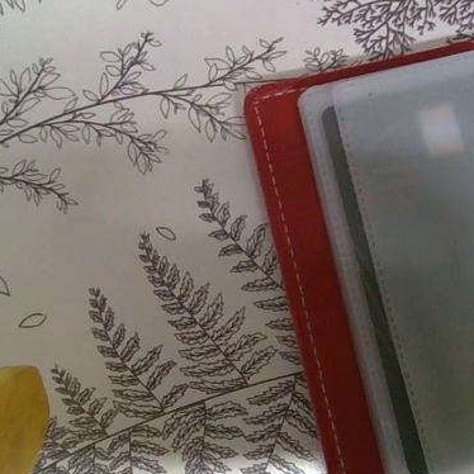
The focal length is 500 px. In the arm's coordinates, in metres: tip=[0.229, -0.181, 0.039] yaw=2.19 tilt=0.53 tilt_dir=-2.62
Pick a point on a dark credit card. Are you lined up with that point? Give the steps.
Dark credit card: at (374, 311)
Where the gripper would land: (283, 353)
Error right in the picture: about 0.022 m
Error up in the picture: about 0.010 m
Picture right, in the arm's axes = (cos(yaw), sin(yaw)) = (cos(2.19), sin(2.19)) = (-0.580, 0.814)
Picture up, in the arm's axes = (-sin(yaw), cos(yaw)) = (-0.814, -0.580)
Move = error right * picture right + error up * picture up = 0.022 * (-0.580, 0.814) + 0.010 * (-0.814, -0.580) = (-0.021, 0.012) m
Target = tip + move = (0.229, -0.181) + (-0.021, 0.012) = (0.208, -0.169) m
Length of the move = sqrt((-0.021)^2 + 0.012^2) = 0.024 m
Lined up (within 0.02 m)? 0.024 >= 0.02, so no
